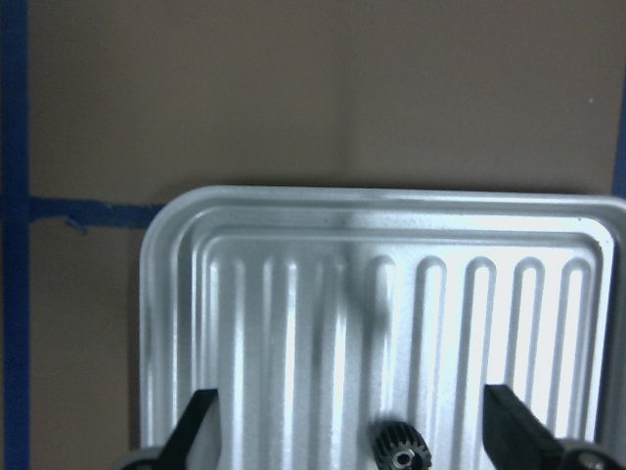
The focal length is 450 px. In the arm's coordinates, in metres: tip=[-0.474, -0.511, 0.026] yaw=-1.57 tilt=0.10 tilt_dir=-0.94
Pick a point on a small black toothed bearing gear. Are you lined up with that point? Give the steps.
Small black toothed bearing gear: at (398, 446)
Spot straight below the gripper: (338, 373)
Error right in the picture ≈ 0.021 m
Error up in the picture ≈ -0.027 m
Picture right, in the arm's axes = (cos(yaw), sin(yaw)) = (cos(-1.57), sin(-1.57)) = (0.001, -1.000)
Picture up, in the arm's axes = (-sin(yaw), cos(yaw)) = (1.000, 0.001)
Move = error right × picture right + error up × picture up = 0.021 × (0.001, -1.000) + (-0.027) × (1.000, 0.001) = (-0.027, -0.021) m
Target = tip + move = (-0.474, -0.511) + (-0.027, -0.021) = (-0.501, -0.532) m
Distance to move = √((-0.027)² + (-0.021)²) = 0.034 m
Lined up (within 0.02 m)? 0.034 ≥ 0.02, so no
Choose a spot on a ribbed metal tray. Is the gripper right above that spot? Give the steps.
Ribbed metal tray: at (335, 310)
Spot straight below the gripper: (338, 373)
Error right in the picture ≈ -0.001 m
Error up in the picture ≈ 0.026 m
Picture right, in the arm's axes = (cos(yaw), sin(yaw)) = (cos(-1.57), sin(-1.57)) = (0.001, -1.000)
Picture up, in the arm's axes = (-sin(yaw), cos(yaw)) = (1.000, 0.001)
Move = error right × picture right + error up × picture up = -0.001 × (0.001, -1.000) + 0.026 × (1.000, 0.001) = (0.026, 0.001) m
Target = tip + move = (-0.474, -0.511) + (0.026, 0.001) = (-0.448, -0.510) m
Distance to move = √(0.026² + 0.001²) = 0.026 m
Lined up (within 0.02 m)? 0.026 ≥ 0.02, so no
